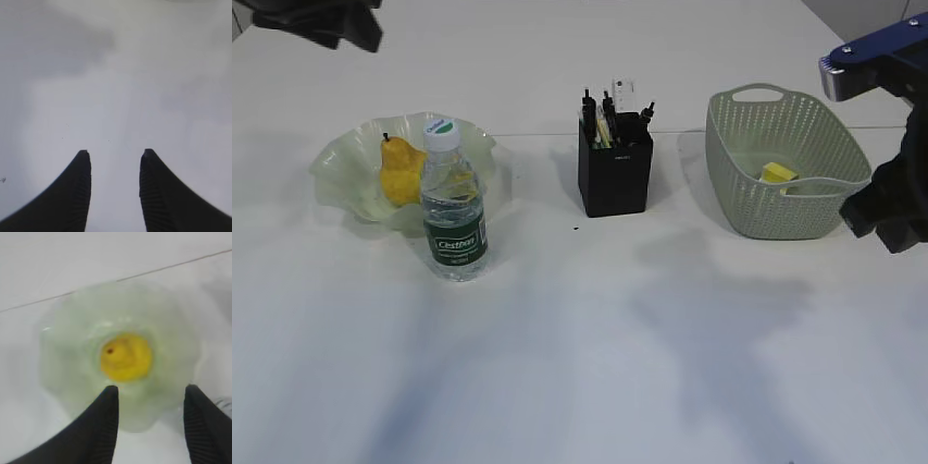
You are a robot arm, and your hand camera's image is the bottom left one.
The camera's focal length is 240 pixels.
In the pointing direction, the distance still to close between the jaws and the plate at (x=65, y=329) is 221 millimeters.
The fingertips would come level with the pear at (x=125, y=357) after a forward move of 163 millimeters.
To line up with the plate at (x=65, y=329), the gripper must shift left.
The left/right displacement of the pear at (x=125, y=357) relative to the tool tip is 30 millimeters to the left.
